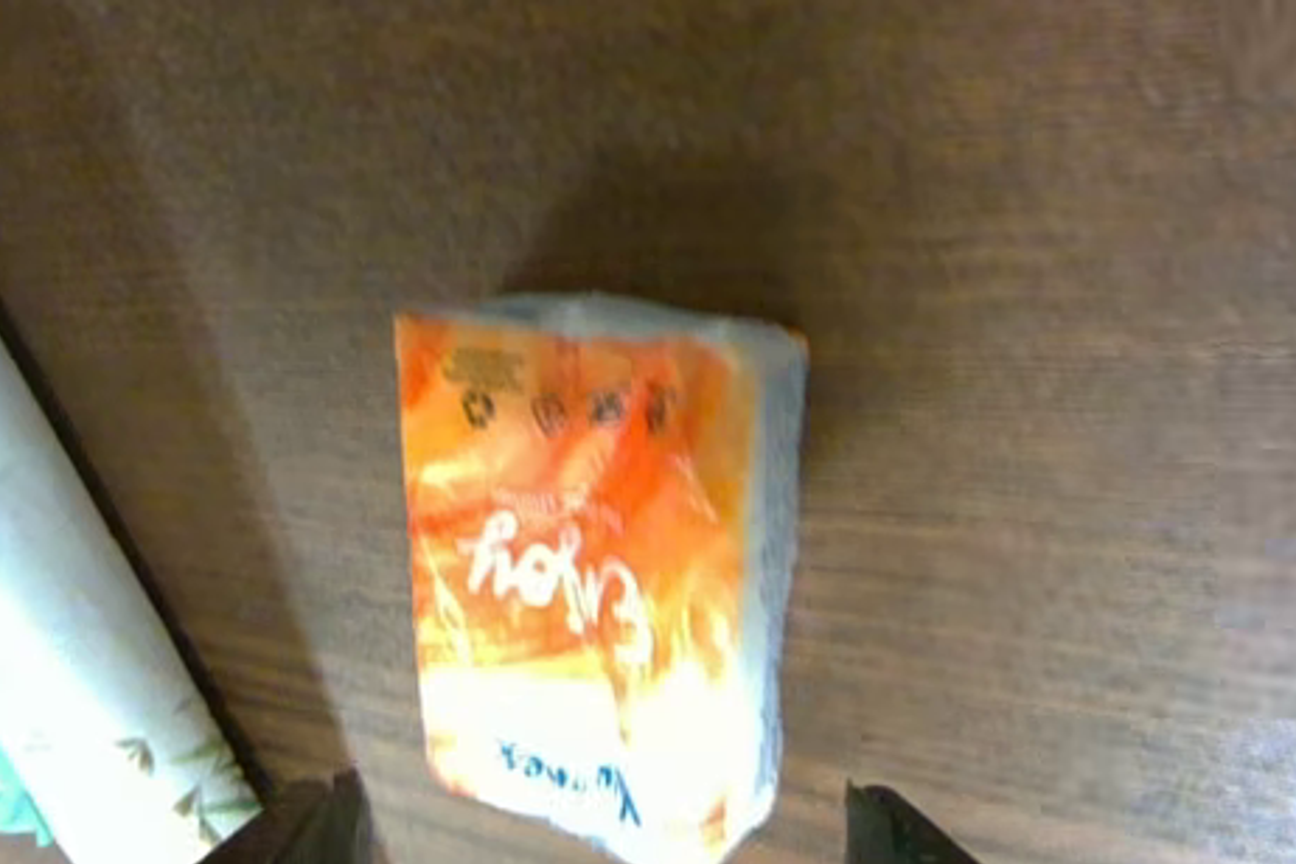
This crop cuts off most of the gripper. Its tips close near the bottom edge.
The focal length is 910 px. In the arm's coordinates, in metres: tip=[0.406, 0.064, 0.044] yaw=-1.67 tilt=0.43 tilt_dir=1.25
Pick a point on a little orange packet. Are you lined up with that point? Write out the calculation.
Little orange packet: at (593, 573)
Spot straight below the gripper: (651, 733)
Offset right in the image ≈ -0.009 m
Offset up in the image ≈ 0.019 m
Image right, in the arm's axes = (cos(yaw), sin(yaw)) = (cos(-1.67), sin(-1.67)) = (-0.099, -0.995)
Image up, in the arm's axes = (-sin(yaw), cos(yaw)) = (0.995, -0.099)
Move = offset right × image right + offset up × image up = -0.009 × (-0.099, -0.995) + 0.019 × (0.995, -0.099) = (0.020, 0.007) m
New position = tip + move = (0.406, 0.064) + (0.020, 0.007) = (0.426, 0.071) m
Distance to move = √(0.020² + 0.007²) = 0.021 m
Lined up (within 0.02 m)? 0.021 ≥ 0.02, so no
